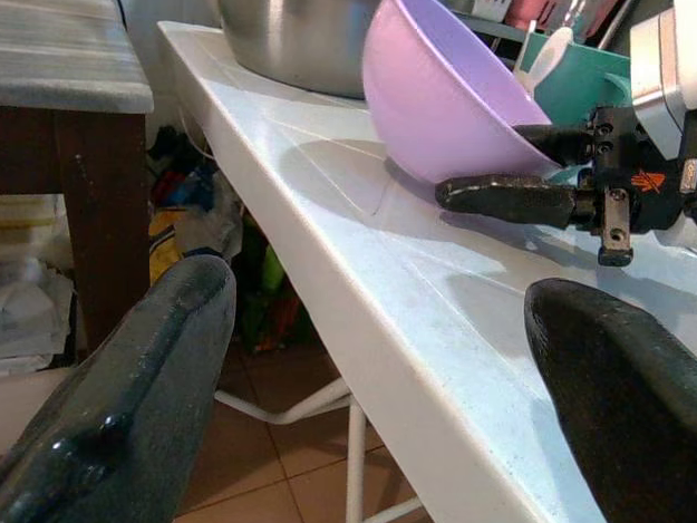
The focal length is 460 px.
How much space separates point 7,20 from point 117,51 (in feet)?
0.328

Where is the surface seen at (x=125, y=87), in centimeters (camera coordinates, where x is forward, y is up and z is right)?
(31.3, 12.2, -15.7)

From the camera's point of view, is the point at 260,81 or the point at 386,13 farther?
the point at 260,81

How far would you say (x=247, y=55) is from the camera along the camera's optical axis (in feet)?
1.436

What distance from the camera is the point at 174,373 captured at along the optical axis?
0.066 m

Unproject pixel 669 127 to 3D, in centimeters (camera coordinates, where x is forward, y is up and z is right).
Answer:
(15.3, 4.6, 11.1)

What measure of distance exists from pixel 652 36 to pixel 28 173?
387 mm

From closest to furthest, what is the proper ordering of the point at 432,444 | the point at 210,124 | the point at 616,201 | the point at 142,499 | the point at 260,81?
1. the point at 142,499
2. the point at 432,444
3. the point at 616,201
4. the point at 210,124
5. the point at 260,81

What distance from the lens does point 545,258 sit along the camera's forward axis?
0.744 feet

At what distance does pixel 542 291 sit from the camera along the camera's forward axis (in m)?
0.092

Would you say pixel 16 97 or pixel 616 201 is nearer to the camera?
pixel 616 201

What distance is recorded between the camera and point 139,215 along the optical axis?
389 millimetres

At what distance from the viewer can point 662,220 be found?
0.636 feet

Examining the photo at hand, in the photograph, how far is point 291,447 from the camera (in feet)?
3.000

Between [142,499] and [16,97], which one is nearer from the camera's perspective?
[142,499]

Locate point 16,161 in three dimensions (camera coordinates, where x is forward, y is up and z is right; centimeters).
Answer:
(32.1, 7.2, -24.0)

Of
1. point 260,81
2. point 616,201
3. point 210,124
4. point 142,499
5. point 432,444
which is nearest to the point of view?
point 142,499

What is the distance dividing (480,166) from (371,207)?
58 mm

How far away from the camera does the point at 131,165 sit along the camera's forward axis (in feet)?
1.169

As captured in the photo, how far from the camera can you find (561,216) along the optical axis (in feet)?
0.679

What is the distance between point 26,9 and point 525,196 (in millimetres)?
506

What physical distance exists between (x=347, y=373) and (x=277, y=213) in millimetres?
101

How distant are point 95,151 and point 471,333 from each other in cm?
31.2
